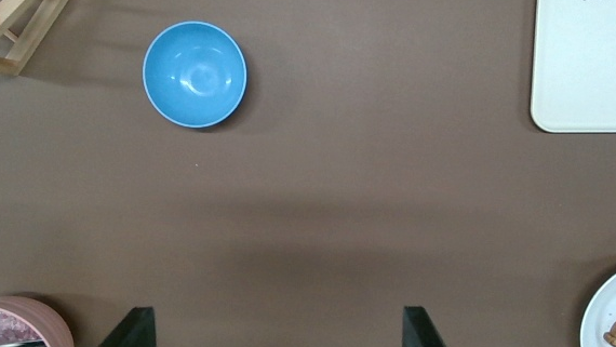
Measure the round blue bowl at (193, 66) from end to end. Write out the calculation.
Actual span ≈ 13.5 cm
Endpoints: (194, 22), (194, 127)
Span in the image = 127 − 22 = 105 px
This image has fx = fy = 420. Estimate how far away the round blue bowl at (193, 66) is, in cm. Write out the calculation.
Depth = focal length × actual span / span in the image = 420 × 13.5 / 105 = 54.0 cm
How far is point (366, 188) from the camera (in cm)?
59.9
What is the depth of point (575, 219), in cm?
59.7
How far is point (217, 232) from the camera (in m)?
0.613
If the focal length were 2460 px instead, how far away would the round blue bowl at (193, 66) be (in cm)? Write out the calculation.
Depth = focal length × actual span / span in the image = 2460 × 13.5 / 105 = 316.3 cm
